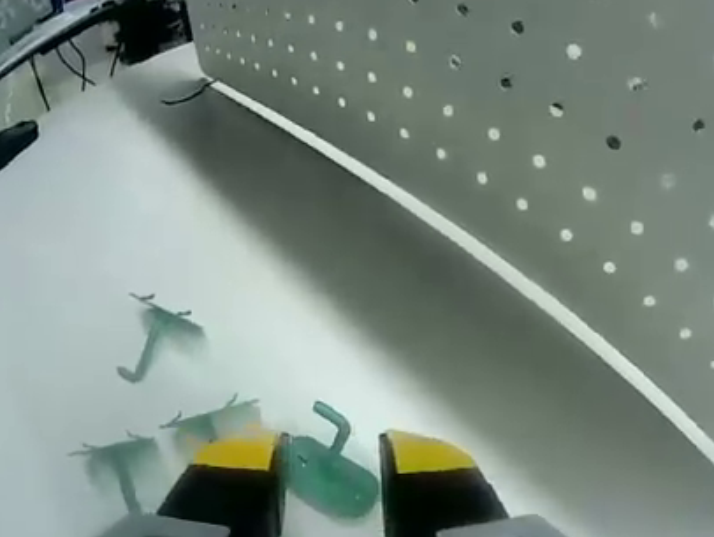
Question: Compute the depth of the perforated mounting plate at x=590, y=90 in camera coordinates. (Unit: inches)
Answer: Close to 4.2 in.

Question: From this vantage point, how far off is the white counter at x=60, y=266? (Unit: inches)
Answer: I'd say 7.8 in.

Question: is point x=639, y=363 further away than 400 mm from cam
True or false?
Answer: false

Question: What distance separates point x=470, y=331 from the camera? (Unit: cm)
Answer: 17.8 cm or so.

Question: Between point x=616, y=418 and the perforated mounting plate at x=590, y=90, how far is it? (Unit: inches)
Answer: The distance is about 6.0 in.

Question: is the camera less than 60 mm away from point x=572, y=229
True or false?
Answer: false

